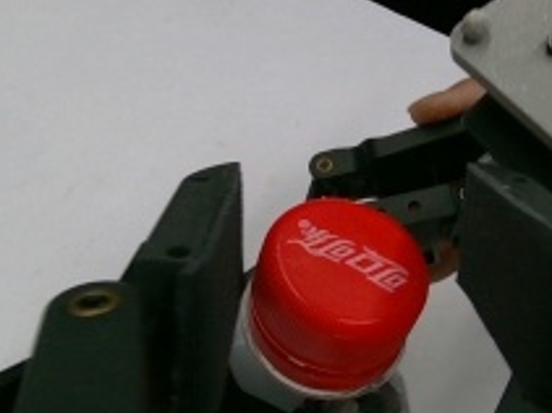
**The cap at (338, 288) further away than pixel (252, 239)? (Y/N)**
N.

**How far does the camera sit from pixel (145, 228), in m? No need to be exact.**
0.32 m.

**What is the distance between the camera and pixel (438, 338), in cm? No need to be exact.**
31 cm.

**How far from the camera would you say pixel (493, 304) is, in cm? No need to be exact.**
9 cm.

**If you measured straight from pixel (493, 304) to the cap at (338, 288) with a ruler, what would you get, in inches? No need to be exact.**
1 in.

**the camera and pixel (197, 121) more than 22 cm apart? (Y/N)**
Y.

